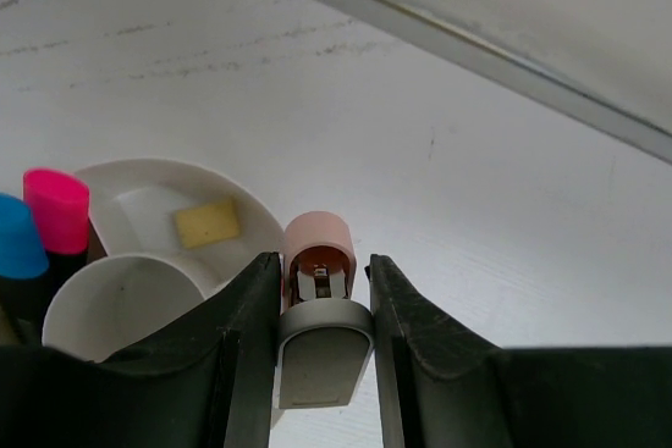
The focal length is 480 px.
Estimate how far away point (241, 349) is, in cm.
7.6
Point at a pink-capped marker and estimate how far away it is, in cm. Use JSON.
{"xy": [56, 211], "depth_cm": 18.9}
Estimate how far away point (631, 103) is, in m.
0.377
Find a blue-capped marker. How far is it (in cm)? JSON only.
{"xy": [1, 234], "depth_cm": 17.7}
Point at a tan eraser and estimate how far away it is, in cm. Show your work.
Position in the image: (207, 224)
Opposite edges: (178, 231), (238, 216)
Span in pixels = √((238 − 178)² + (231 − 216)²) = 62 px
Real span ≈ 3.5 cm
Distance = focal length × real span / span in pixels = 480 × 3.5 / 62 = 27.1 cm
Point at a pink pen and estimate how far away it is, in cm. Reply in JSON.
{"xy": [320, 245], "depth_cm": 14.3}
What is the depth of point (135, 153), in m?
0.300
